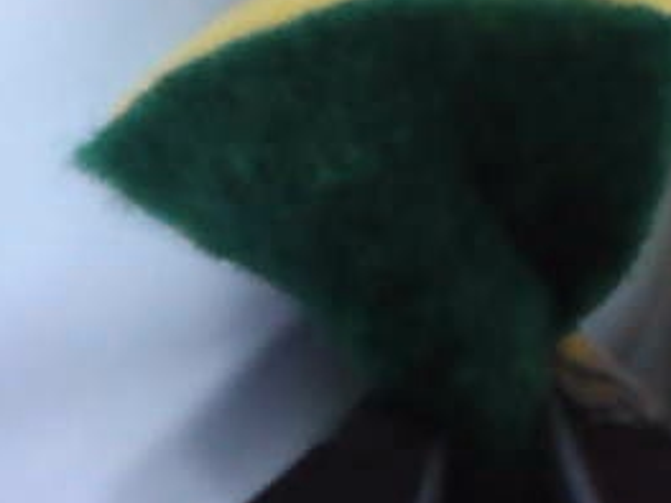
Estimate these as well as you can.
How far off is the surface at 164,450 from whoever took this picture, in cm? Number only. 20.1
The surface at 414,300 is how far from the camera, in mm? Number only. 116
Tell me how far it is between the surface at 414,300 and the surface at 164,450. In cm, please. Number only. 9.7
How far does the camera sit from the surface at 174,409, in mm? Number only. 202
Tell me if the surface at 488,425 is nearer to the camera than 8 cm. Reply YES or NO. NO
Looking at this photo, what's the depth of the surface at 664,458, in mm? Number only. 96
